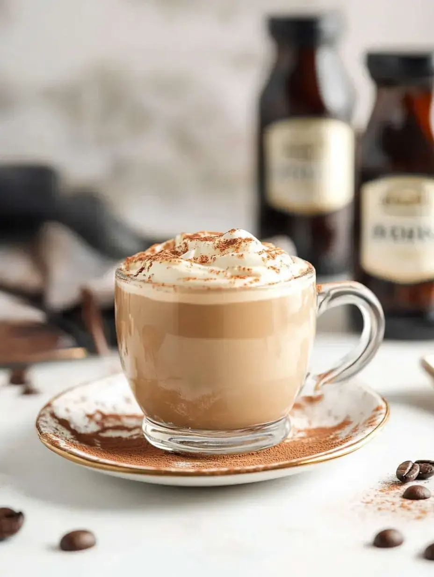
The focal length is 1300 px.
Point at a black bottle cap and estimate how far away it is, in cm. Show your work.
Pixel: (306, 27)
Edge pixels: (268, 29), (342, 26)
Apparent size = √((342 - 268)² + (29 - 26)²) = 74 px
Real size ≈ 4.6 cm
Depth = focal length · real size / apparent size = 1300 · 4.6 / 74 = 80.8 cm
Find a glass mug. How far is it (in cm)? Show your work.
Pixel: (230, 358)
Edge pixels: (126, 376), (382, 325)
Apparent size = √((382 - 126)² + (376 - 325)²) = 261 px
Real size ≈ 10.7 cm
Depth = focal length · real size / apparent size = 1300 · 10.7 / 261 = 53.3 cm
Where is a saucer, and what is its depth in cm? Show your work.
Pixel: (131, 457)
Edge pixels: (39, 437), (385, 423)
Apparent size = √((385 - 39)² + (437 - 423)²) = 346 px
Real size ≈ 14.6 cm
Depth = focal length · real size / apparent size = 1300 · 14.6 / 346 = 54.9 cm
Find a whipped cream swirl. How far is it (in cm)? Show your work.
Pixel: (213, 261)
Edge pixels: (124, 263), (307, 265)
Apparent size = √((307 - 124)² + (265 - 263)²) = 183 px
Real size ≈ 7.5 cm
Depth = focal length · real size / apparent size = 1300 · 7.5 / 183 = 53.3 cm
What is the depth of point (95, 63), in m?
1.089
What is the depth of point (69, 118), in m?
1.093
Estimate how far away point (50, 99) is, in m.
1.088
